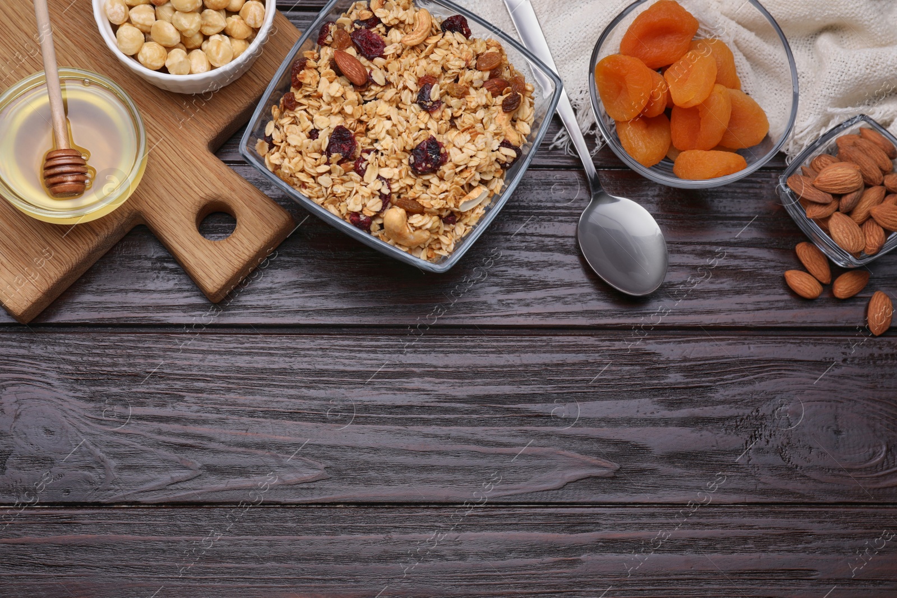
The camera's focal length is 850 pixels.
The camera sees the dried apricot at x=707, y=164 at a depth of 47.2 cm.
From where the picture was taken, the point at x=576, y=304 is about 49.7 cm away.
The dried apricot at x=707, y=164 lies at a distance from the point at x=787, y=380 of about 14.0 cm.
